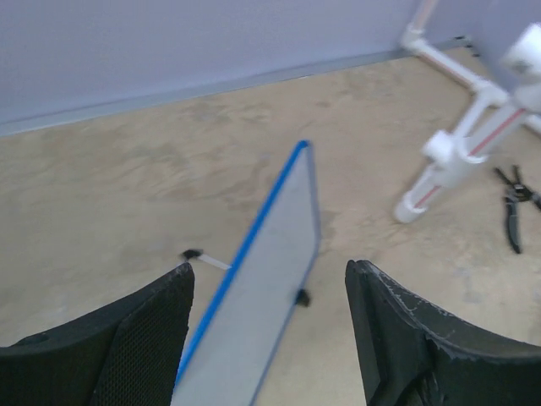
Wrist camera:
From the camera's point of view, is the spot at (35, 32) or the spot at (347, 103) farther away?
spot at (347, 103)
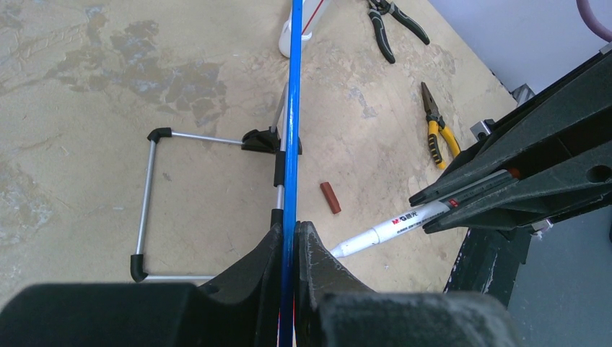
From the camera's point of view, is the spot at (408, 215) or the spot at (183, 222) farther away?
spot at (183, 222)
